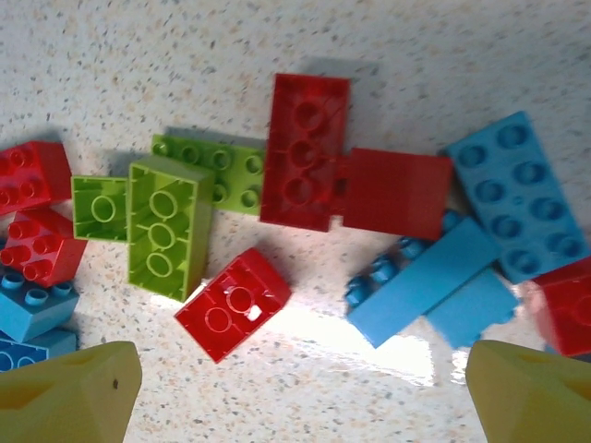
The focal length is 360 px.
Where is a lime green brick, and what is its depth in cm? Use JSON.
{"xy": [171, 193], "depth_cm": 15.5}
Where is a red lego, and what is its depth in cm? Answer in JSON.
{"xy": [42, 249], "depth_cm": 18.9}
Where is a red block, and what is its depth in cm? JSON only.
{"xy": [245, 295], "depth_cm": 17.1}
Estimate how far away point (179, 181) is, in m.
0.153
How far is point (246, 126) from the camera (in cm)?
17.9
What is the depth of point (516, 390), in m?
0.073
